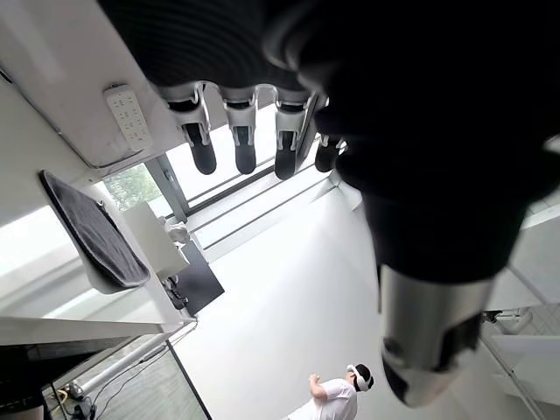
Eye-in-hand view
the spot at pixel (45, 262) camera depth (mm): 319
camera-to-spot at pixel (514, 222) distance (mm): 61
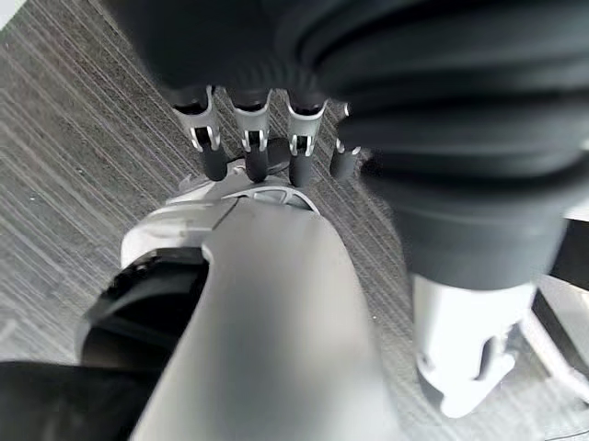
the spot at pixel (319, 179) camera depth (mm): 633
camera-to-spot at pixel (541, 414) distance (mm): 850
